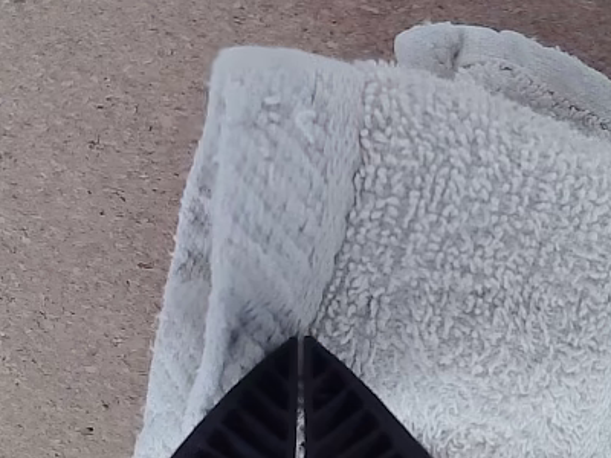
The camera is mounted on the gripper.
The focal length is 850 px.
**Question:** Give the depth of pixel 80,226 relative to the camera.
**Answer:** Around 17.6 cm

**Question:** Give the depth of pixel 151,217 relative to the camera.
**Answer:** Around 17.6 cm

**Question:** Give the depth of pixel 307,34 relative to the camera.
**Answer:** Around 17.6 cm

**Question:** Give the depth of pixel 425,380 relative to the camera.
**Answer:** Around 16.6 cm

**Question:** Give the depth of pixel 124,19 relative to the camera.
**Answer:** Around 17.6 cm

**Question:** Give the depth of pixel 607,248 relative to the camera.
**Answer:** Around 16.5 cm

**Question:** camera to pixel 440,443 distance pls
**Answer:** Around 16.7 cm

